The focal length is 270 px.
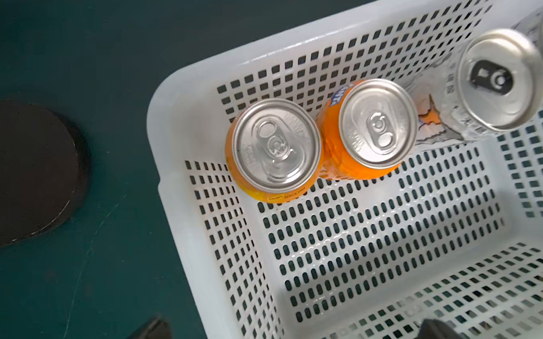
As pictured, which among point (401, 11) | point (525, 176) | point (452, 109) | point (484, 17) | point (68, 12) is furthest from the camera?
point (68, 12)

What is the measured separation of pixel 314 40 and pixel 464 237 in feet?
0.848

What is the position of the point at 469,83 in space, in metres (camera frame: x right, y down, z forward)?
(0.110, -0.045, 0.141)

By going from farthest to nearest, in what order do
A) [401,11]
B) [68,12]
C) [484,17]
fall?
[68,12], [484,17], [401,11]

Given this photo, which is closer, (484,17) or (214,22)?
(484,17)

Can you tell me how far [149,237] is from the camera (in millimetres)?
274

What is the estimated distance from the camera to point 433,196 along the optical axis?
27.8cm

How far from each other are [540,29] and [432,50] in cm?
11.0

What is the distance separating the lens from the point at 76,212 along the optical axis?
0.275 metres

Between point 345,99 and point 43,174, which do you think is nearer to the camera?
point 345,99

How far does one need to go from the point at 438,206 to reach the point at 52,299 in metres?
0.399

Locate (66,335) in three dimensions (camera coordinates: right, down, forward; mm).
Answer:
(-191, 148, 263)

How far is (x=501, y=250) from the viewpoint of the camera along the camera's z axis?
260 millimetres

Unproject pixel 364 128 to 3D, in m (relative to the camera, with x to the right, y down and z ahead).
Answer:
(0.060, -0.024, 0.167)

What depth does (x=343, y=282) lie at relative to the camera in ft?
0.878

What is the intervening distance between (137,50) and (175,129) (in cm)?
15.7

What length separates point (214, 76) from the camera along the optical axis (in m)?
0.184

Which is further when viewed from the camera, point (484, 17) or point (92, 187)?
point (92, 187)

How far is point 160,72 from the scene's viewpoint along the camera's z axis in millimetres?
290

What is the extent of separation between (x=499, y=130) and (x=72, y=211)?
34.3 cm

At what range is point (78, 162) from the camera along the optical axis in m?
0.264

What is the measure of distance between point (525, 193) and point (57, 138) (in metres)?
0.460

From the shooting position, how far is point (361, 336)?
9.24 inches
